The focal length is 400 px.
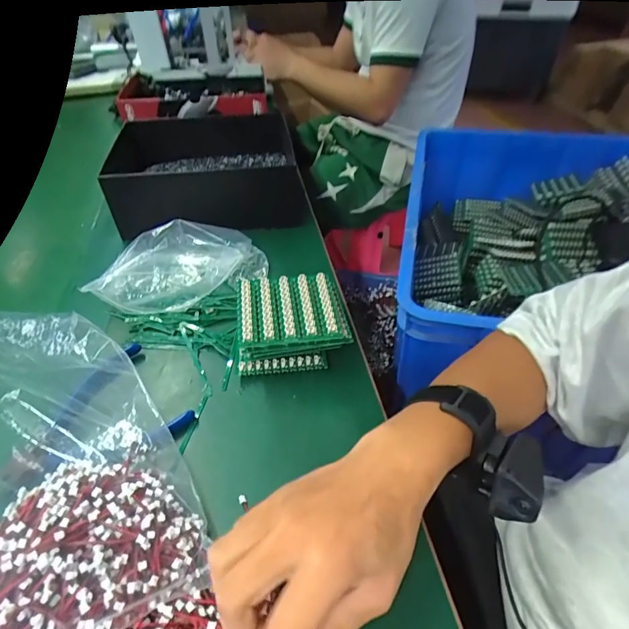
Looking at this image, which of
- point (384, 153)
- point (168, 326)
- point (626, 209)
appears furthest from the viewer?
point (384, 153)

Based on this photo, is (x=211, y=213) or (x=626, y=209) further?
(x=626, y=209)

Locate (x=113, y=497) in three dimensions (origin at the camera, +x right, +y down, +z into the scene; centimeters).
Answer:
(-12.6, 11.5, 25.2)

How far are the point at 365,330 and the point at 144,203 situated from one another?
19.41 inches

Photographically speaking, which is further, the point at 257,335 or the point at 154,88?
the point at 154,88

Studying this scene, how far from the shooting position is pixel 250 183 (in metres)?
0.493

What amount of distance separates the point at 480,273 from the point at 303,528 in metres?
0.645

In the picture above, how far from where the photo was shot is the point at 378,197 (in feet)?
3.590

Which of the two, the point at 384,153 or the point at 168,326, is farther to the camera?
the point at 384,153

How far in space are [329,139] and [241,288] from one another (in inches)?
34.91

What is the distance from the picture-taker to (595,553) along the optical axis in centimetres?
31.2

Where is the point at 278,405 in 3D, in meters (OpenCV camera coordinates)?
(-0.032, 0.080, 0.351)

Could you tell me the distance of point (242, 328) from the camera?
0.346 meters

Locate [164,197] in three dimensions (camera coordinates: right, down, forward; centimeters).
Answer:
(-18.6, -14.5, 50.0)

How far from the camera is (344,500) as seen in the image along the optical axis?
0.217 metres

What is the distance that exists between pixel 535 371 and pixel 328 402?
17.6 cm

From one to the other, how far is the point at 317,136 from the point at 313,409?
3.607 feet

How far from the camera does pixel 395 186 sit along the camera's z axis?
1089mm

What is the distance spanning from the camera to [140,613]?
0.731ft

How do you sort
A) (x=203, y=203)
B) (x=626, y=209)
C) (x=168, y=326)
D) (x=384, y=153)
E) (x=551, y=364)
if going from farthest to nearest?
(x=384, y=153) > (x=626, y=209) > (x=203, y=203) > (x=168, y=326) > (x=551, y=364)

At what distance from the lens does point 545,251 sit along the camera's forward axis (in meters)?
0.717

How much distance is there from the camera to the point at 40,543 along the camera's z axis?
0.221m

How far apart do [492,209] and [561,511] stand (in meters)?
0.702
